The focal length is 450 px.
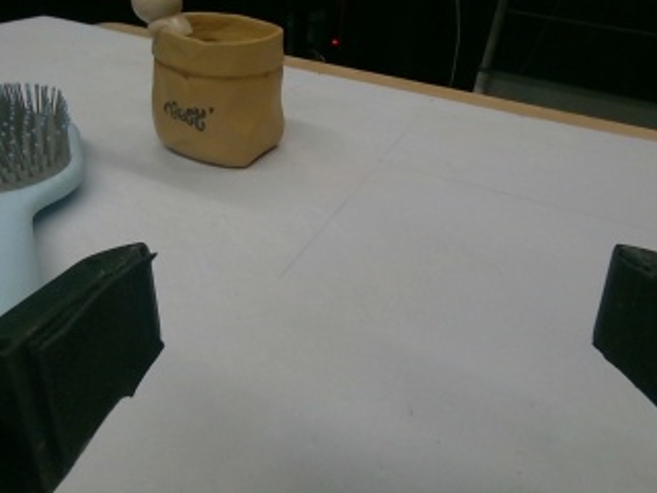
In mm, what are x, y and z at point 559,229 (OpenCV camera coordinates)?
(133, -10, 252)

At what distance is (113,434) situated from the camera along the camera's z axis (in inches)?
5.74

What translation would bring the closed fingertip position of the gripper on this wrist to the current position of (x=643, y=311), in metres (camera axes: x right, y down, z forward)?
(0.045, 0.005, -0.035)

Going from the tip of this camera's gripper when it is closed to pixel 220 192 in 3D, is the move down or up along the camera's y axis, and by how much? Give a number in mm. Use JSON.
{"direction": "up", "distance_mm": 39}

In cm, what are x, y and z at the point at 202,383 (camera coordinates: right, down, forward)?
(-4.6, 4.9, 16.2)

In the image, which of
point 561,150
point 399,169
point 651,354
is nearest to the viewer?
point 651,354

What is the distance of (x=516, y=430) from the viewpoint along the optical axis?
0.504 ft

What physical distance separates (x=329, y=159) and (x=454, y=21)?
4.903 ft

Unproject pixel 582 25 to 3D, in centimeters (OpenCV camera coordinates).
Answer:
(80.3, -70.0, 138.5)

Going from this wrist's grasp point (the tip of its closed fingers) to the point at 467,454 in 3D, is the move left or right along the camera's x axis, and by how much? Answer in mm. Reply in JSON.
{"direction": "right", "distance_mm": 35}

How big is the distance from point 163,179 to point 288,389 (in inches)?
6.61

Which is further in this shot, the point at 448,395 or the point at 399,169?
the point at 399,169

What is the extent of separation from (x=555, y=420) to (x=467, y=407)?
31 mm

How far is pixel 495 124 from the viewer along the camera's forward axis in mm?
375

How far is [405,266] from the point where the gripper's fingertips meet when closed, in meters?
0.112

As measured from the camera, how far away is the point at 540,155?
33.0 centimetres

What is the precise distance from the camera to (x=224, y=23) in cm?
28.8

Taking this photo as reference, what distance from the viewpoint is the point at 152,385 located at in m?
0.161

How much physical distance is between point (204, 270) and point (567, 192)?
23.2 cm

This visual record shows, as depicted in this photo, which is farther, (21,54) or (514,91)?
(514,91)

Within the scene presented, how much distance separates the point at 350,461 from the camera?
0.468ft

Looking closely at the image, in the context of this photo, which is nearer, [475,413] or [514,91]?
[475,413]

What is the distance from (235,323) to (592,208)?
0.227 meters

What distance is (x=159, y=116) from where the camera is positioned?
285 millimetres

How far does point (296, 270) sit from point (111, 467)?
108 millimetres

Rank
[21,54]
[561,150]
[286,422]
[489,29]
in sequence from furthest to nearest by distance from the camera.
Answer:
1. [489,29]
2. [21,54]
3. [561,150]
4. [286,422]

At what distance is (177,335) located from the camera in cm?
17.9
